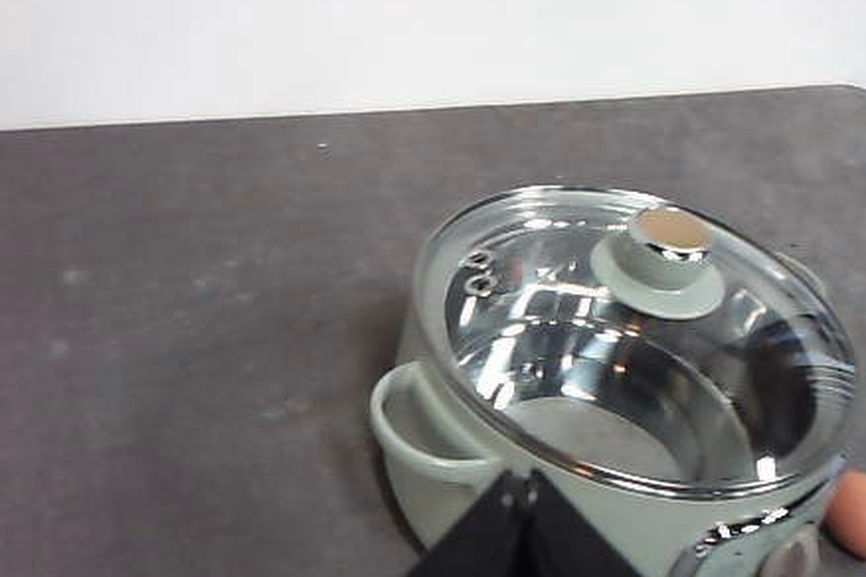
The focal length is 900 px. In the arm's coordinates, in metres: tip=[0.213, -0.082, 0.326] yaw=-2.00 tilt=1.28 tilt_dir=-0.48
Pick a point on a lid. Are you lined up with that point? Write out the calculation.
Lid: pixel (635, 340)
Spot straight below the gripper: below the picture
Gap right in the picture ≈ 0.118 m
Gap up in the picture ≈ 0.354 m
Picture right, in the arm's axes = (cos(yaw), sin(yaw)) = (cos(-2.00), sin(-2.00)) = (-0.416, -0.909)
Picture up, in the arm's axes = (-sin(yaw), cos(yaw)) = (0.909, -0.416)
Move = gap right · picture right + gap up · picture up = 0.118 · (-0.416, -0.909) + 0.354 · (0.909, -0.416) = (0.273, -0.255) m
Goal = tip + move = (0.213, -0.082) + (0.273, -0.255) = (0.486, -0.337) m
Length of the move = √(0.273² + (-0.255)²) = 0.374 m
Lined up (within 0.02 m)? 0.374 ≥ 0.02, so no
